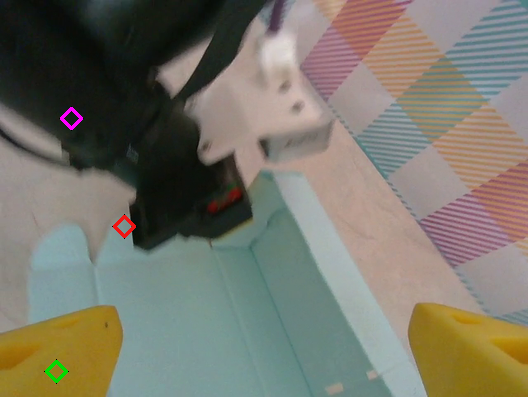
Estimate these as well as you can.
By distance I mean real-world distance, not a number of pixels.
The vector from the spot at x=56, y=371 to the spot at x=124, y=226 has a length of 21.7cm.
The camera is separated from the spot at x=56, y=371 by 6.7cm.
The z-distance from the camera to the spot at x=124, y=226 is 27.2cm.
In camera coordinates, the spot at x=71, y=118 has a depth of 13.0cm.
